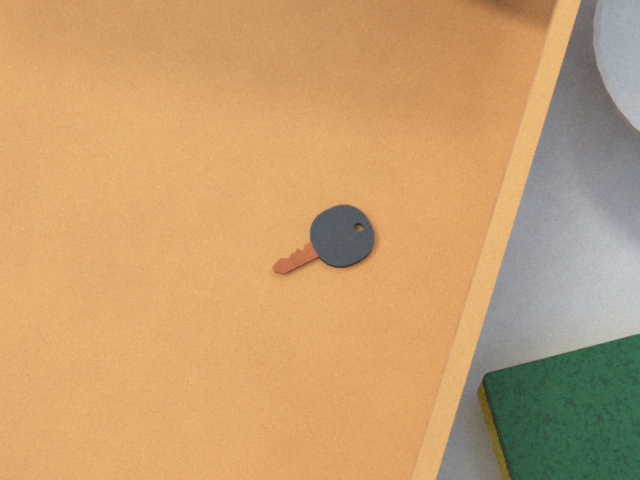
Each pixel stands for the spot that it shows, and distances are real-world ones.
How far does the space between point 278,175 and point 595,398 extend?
16.9cm

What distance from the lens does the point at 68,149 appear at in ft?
2.324

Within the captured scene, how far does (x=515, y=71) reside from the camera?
2.364 feet

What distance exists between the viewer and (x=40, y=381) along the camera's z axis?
676 millimetres

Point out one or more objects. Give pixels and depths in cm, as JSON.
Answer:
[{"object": "key", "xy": [333, 240], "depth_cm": 69.3}]

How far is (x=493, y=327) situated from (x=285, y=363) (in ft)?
0.298

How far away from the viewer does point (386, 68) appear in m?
0.721

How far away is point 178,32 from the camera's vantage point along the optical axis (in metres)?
0.726

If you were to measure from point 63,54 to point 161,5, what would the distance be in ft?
0.164

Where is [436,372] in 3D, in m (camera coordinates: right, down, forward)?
(0.049, 0.056, 0.678)

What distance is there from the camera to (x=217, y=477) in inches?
26.14

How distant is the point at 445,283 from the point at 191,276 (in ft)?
0.360

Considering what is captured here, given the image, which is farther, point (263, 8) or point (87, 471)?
point (263, 8)

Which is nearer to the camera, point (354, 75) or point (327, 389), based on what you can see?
point (327, 389)

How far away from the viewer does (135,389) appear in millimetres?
675

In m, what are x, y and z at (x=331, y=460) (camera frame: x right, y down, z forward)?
(0.005, 0.092, 0.666)

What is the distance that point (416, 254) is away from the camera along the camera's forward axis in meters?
0.694
